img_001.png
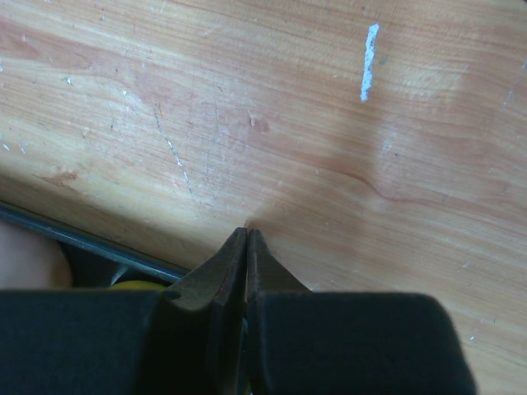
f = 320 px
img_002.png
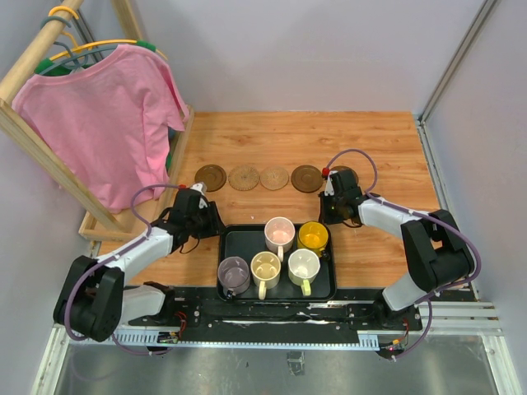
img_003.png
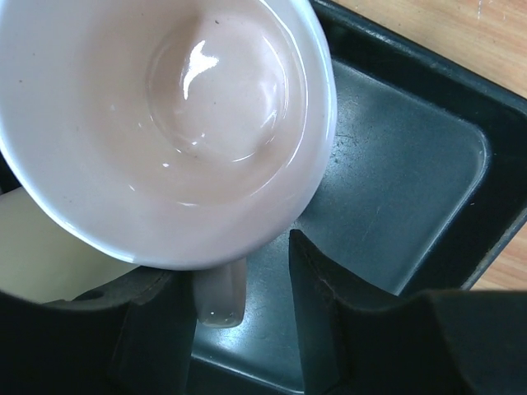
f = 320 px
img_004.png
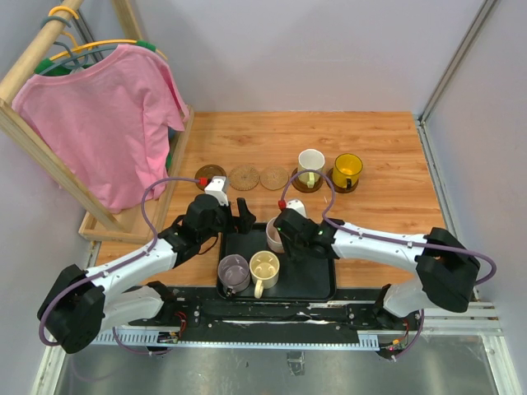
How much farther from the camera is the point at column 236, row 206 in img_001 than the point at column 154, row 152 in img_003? 0.021 metres
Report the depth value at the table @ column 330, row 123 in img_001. 0.126 metres
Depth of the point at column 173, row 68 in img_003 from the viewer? 0.128 metres
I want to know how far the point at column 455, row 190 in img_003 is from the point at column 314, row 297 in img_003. 0.135 metres
